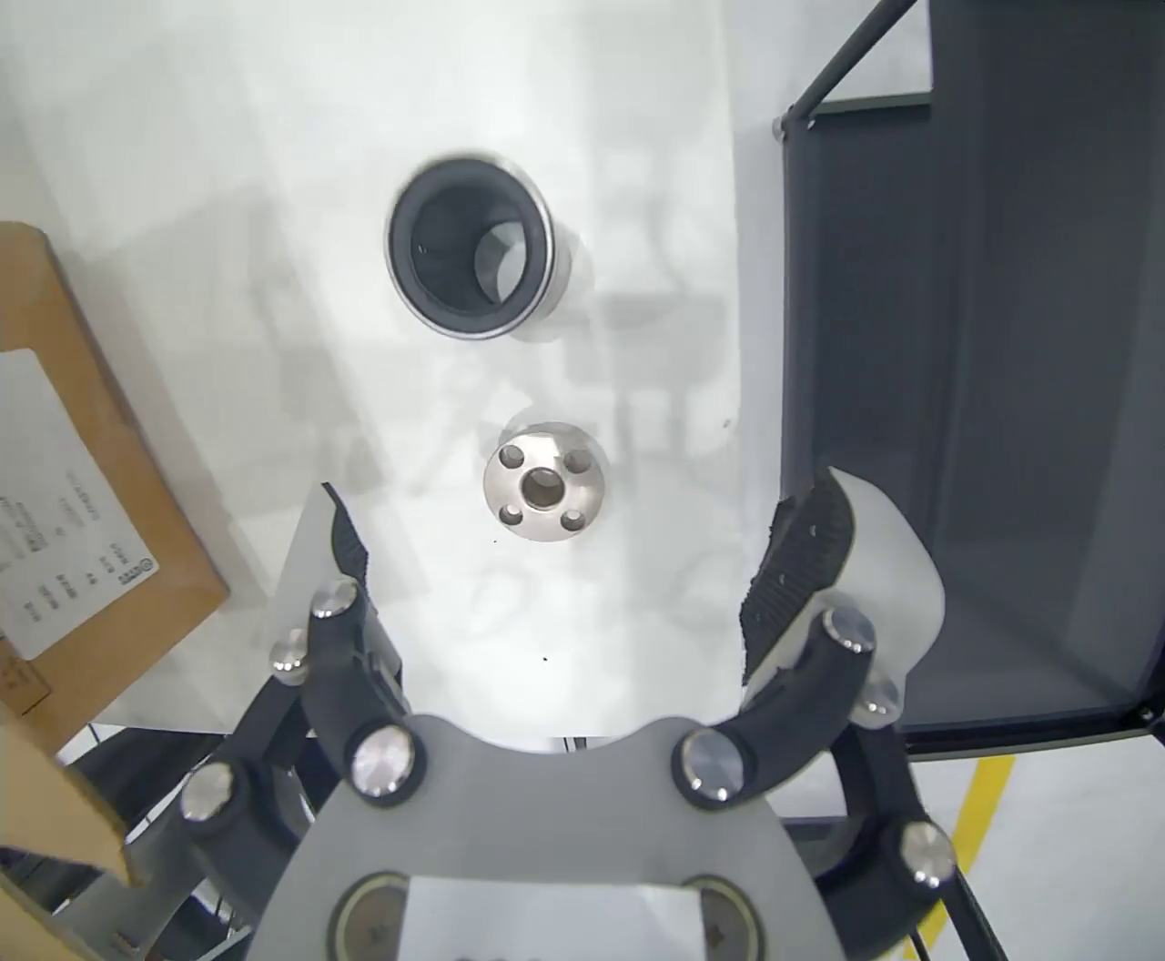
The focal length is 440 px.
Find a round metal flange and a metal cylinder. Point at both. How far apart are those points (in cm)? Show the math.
Round metal flange: at (543, 485), depth ≈ 21.0 cm
Metal cylinder: at (479, 261), depth ≈ 19.1 cm
Gap across the image ≈ 10.4 cm
Depth gap = 21.0 − 19.1 = 1.9 cm
Total distance = √(gap across the image² + depth gap²) = √(10.4² + 1.9²) = 10.6 cm
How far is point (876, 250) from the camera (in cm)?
66.0
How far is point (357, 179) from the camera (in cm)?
18.5
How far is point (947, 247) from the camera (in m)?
0.345
